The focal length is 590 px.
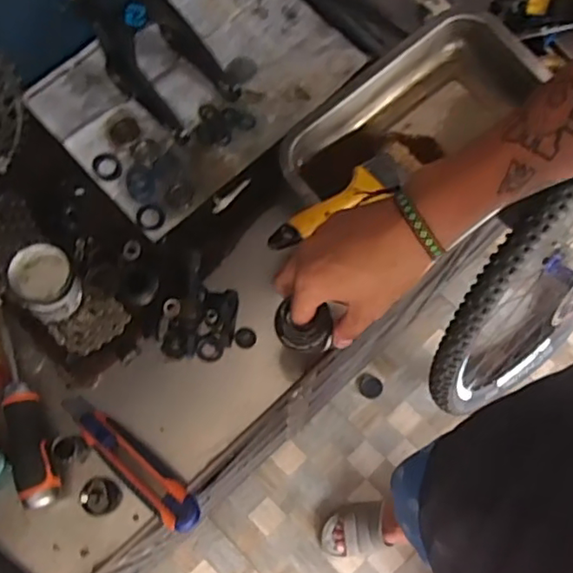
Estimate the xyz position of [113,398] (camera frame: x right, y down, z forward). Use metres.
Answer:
(-0.165, 0.109, 0.554)

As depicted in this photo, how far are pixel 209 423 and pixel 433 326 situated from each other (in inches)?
41.12

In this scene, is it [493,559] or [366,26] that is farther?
[366,26]

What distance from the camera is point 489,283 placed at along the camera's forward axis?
3.073ft

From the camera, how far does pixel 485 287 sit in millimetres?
941

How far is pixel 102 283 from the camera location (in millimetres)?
581

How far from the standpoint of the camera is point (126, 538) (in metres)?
0.51

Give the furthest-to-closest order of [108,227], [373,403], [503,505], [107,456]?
[373,403] → [108,227] → [107,456] → [503,505]

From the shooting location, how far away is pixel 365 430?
1427 millimetres

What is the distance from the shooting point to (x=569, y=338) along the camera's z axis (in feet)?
4.98

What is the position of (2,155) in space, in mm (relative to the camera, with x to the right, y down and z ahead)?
(-273, -120, 597)

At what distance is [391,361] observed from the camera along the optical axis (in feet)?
4.86

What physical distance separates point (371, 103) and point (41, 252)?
0.36 m

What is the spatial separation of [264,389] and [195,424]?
0.07 m

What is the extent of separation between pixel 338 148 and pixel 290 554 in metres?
1.04

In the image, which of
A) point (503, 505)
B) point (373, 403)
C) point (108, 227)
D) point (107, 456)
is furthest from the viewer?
point (373, 403)

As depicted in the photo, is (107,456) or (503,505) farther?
(107,456)

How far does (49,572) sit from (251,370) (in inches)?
10.24

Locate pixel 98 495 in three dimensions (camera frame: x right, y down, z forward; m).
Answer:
(-0.169, 0.189, 0.507)

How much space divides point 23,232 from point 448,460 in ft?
1.56

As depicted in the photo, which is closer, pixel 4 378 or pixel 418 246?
pixel 418 246

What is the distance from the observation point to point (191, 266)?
1.872ft

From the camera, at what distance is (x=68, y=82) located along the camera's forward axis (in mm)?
651
